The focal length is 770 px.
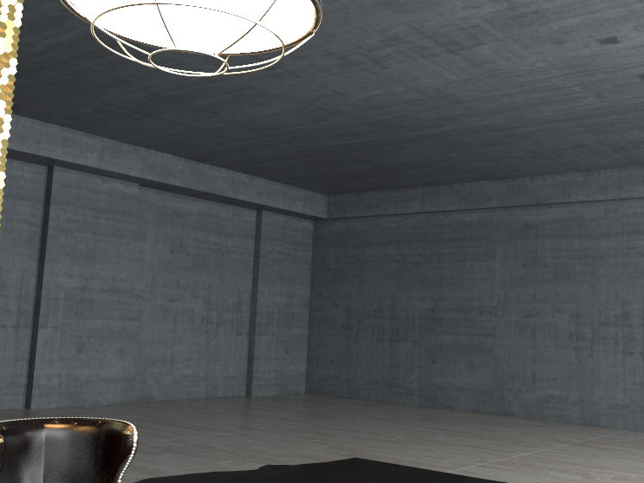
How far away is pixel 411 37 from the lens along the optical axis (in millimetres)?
7581

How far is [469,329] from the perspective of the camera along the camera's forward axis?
14477mm

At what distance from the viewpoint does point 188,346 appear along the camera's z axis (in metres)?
14.6

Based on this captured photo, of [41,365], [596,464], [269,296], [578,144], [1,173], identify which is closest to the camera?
[1,173]

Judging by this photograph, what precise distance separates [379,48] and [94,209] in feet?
22.4

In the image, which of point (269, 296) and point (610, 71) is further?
point (269, 296)

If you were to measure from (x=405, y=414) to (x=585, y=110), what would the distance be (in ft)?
20.8

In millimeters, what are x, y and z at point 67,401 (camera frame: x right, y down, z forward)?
(-4063, 2550, 12452)

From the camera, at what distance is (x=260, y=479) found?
2581 mm

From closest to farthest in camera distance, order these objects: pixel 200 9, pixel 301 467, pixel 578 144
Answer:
pixel 200 9 < pixel 301 467 < pixel 578 144

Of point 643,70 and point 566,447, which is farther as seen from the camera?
point 566,447

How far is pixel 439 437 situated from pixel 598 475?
2829 millimetres

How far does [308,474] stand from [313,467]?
139 millimetres

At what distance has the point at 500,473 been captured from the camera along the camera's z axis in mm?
8088

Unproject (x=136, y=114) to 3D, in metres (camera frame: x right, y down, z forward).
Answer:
(-2.64, -1.81, 11.02)

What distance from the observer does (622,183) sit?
41.8 feet

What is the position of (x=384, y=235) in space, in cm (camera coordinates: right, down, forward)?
(130, -14, 1599)

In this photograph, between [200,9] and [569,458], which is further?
[569,458]

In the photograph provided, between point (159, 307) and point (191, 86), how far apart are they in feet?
18.7

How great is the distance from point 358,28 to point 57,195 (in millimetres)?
6910

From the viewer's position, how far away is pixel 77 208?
12703 millimetres

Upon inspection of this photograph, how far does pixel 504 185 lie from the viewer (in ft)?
46.5

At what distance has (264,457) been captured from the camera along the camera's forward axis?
8.47m
